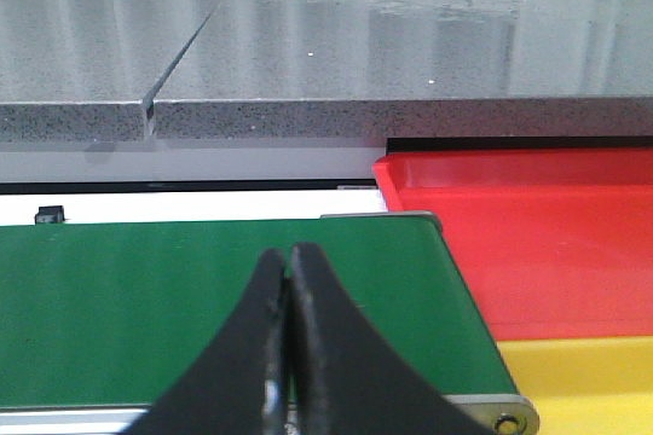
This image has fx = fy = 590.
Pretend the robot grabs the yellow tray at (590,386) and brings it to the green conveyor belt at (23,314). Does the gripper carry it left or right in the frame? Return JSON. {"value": "left"}
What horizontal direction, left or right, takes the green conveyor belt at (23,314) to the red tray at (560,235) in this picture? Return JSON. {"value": "right"}
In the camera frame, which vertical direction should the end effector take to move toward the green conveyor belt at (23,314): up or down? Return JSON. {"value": "down"}
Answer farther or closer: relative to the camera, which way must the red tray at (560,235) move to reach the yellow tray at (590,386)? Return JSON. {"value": "closer"}
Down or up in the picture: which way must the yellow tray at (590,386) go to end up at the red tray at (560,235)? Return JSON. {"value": "up"}
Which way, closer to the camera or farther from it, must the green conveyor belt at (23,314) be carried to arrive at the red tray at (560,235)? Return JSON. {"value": "farther"}
